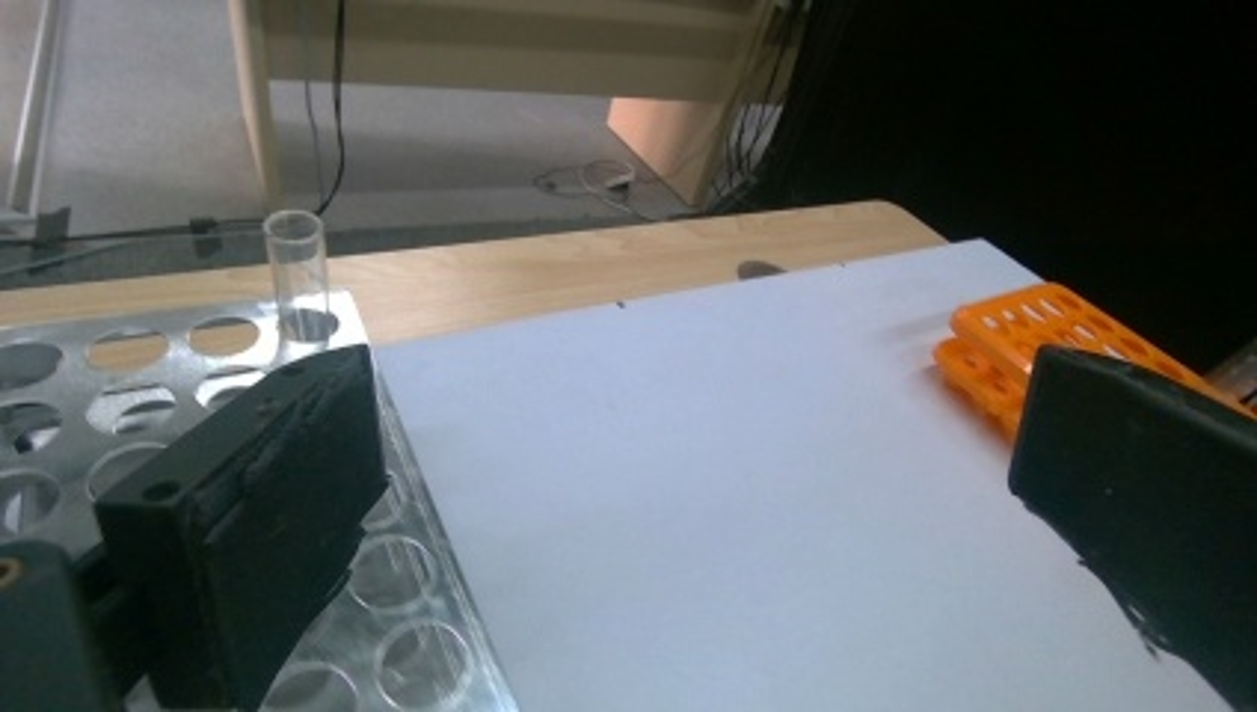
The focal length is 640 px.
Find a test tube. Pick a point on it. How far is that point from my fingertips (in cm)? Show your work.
Where the fingertips would meet: at (686, 392), depth ≈ 11.2 cm
Test tube: at (294, 226), depth ≈ 18.2 cm
Forward = object depth - fingertip depth = 18.2 - 11.2 = 7.0 cm
Right of the fingertips ≈ -10.5 cm
Down from the fingertips ≈ -4.3 cm
Distance = sqrt(forward^2 + right^2 + down^2) = sqrt(7.0^2 + (-10.5)^2 + (-4.3)^2) = 13.3 cm
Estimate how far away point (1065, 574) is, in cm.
30.4
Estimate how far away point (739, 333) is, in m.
0.384
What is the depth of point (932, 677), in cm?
24.4
